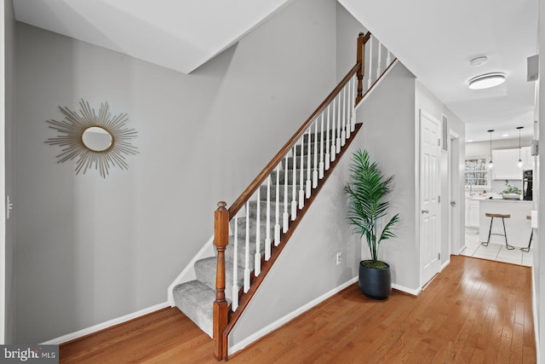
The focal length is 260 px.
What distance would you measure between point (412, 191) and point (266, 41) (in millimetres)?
2745

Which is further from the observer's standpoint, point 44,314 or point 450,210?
point 450,210

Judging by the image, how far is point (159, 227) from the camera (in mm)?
2592

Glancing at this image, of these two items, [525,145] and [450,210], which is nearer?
[450,210]

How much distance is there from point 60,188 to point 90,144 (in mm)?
414

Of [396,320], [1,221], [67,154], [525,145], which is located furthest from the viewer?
[525,145]

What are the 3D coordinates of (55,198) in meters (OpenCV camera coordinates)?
(-1.69, 0.13, 2.04)

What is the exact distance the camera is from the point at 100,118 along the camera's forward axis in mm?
2248

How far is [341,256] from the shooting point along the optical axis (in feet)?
10.2

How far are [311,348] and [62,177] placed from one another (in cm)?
237

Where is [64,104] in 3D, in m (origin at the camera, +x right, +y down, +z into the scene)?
(-1.64, -0.61, 2.07)

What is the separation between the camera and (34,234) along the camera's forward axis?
196 cm

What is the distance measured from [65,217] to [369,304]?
2.97 meters

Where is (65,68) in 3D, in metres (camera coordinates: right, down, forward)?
(-1.63, -0.89, 2.08)

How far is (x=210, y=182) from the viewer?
2967mm

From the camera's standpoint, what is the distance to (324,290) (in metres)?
2.88

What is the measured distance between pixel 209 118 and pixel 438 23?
222 centimetres

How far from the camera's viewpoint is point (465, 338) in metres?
2.21

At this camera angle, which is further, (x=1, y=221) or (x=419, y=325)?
(x=419, y=325)

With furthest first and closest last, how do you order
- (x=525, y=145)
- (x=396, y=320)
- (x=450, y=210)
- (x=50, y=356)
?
(x=525, y=145) → (x=450, y=210) → (x=396, y=320) → (x=50, y=356)

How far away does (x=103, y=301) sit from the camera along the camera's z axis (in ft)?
7.49

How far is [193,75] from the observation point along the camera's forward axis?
2.80 metres

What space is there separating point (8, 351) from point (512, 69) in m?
4.52
